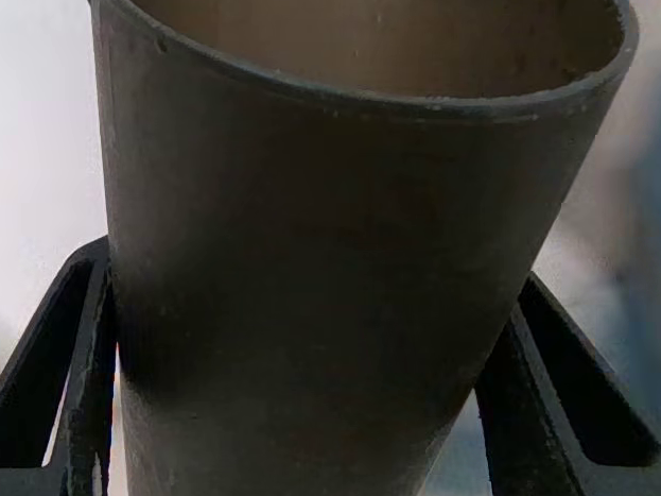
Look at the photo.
Q: Which of point (362, 26) and point (162, 434) is at the greater distance from the camera?
(a) point (162, 434)
(b) point (362, 26)
A: (b)
Q: Depth of point (371, 52) from the viewer?
(a) 6.7 centimetres
(b) 13.4 centimetres
(c) 9.5 centimetres
(d) 18.9 centimetres
A: (b)
Q: Depth reading at point (242, 24)?
(a) 12.6 centimetres
(b) 7.8 centimetres
A: (a)
Q: What is the distance between the camera and point (315, 57)?
(a) 13.4 centimetres
(b) 49.1 centimetres
(c) 20.6 centimetres
(d) 31.8 centimetres
A: (a)
Q: How much distance separates the camera from point (240, 35)?
(a) 27.6 centimetres
(b) 12.6 centimetres
(c) 5.8 centimetres
A: (b)
Q: Give the depth of point (370, 23) relative to the camera.
(a) 13.2 centimetres
(b) 19.6 centimetres
A: (a)
Q: How far do you reckon point (370, 23) is from point (315, 57)?
A: 1.1 centimetres.
